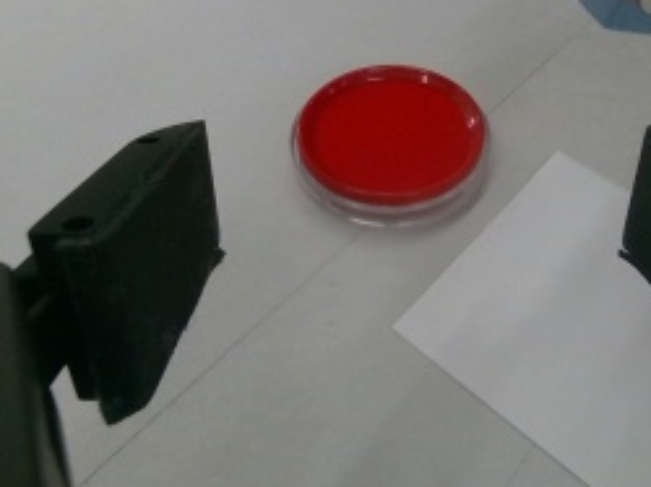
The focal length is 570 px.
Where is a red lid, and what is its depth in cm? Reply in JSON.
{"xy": [391, 123], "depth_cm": 23.5}
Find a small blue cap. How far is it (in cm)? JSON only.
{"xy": [618, 11], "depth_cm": 13.7}
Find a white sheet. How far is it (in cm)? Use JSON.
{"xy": [540, 321], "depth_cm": 19.2}
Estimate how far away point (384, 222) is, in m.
0.218
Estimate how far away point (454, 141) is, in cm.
22.9
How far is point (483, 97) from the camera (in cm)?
26.1
